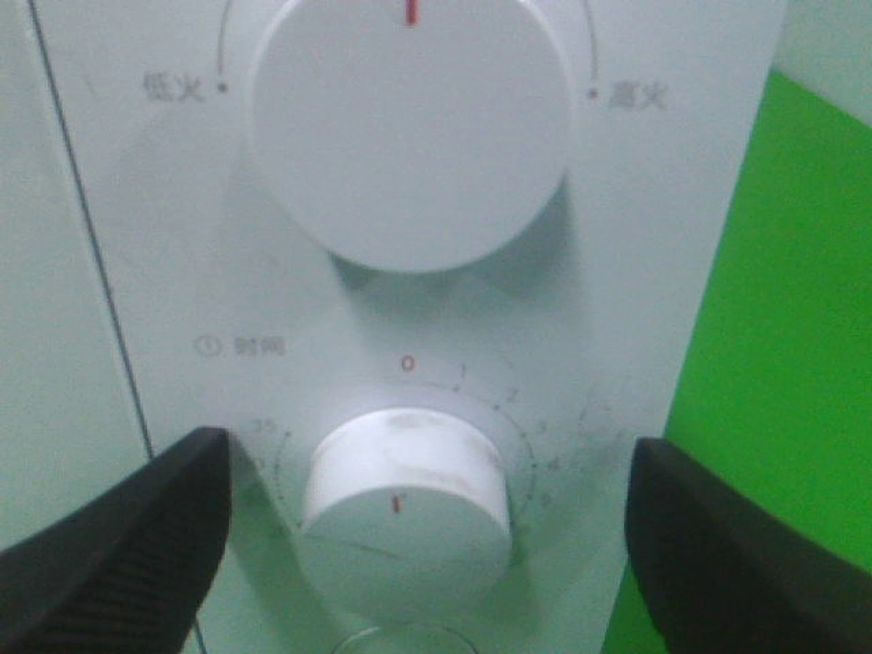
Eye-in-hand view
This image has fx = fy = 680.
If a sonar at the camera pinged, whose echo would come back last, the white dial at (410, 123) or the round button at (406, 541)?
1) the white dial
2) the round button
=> 2
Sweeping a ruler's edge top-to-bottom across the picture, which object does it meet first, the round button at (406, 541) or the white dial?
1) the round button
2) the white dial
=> 2
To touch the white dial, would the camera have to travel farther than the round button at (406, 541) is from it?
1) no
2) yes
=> 1
